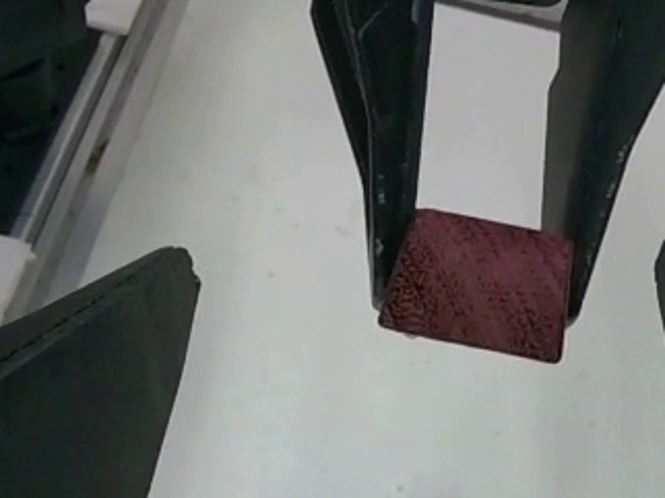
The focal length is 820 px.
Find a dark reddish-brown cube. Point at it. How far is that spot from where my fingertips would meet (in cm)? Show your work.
Where the fingertips would meet: at (425, 262), depth ≈ 14.9 cm
Dark reddish-brown cube: at (476, 284), depth ≈ 14.0 cm
Ahead = object depth - fingertip depth = 14.0 - 14.9 = -0.9 cm
Right of the fingertips ≈ 0.9 cm
Down from the fingertips ≈ 0.3 cm
Straight-line distance = √(ahead² + right² + down²) = √((-0.9)² + 0.9² + 0.3²) = 1.3 cm
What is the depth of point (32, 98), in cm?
53.9
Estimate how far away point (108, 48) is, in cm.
64.4
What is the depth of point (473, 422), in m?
0.525
